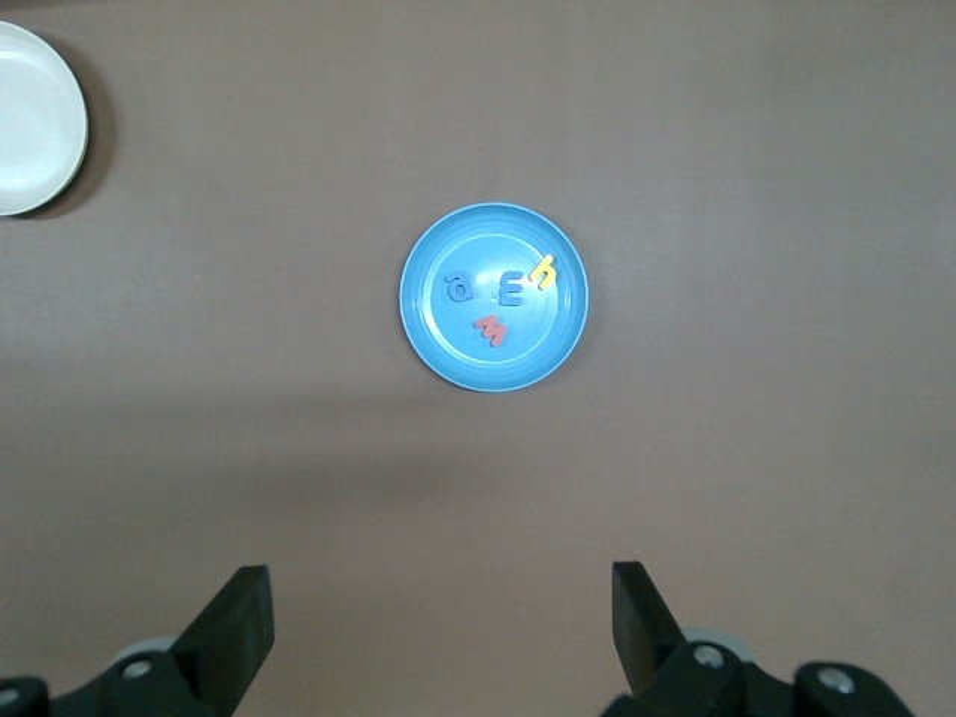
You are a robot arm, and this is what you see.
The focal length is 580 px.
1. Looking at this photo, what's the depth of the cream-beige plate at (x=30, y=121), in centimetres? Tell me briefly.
Looking through the camera, the cream-beige plate at (x=30, y=121) is about 61.3 cm away.
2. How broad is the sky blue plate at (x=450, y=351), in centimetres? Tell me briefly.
For the sky blue plate at (x=450, y=351), the width is 19.8 cm.
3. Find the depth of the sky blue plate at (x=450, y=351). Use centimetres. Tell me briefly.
The sky blue plate at (x=450, y=351) is at a depth of 62.4 cm.
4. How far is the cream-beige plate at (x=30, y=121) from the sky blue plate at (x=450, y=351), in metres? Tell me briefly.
The cream-beige plate at (x=30, y=121) and the sky blue plate at (x=450, y=351) are 0.512 m apart.
